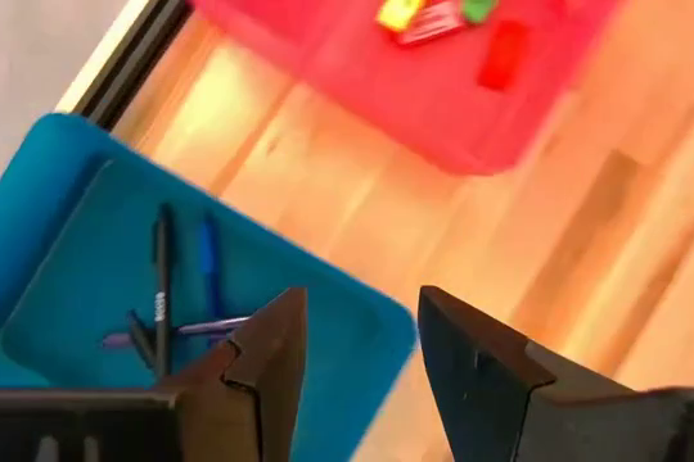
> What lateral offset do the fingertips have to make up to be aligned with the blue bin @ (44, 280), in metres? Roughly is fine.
Something like 0.22 m left.
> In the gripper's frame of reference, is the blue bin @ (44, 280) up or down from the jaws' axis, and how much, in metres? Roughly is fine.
Move 0.08 m down.
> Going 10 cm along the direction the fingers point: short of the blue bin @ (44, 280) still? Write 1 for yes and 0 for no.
1
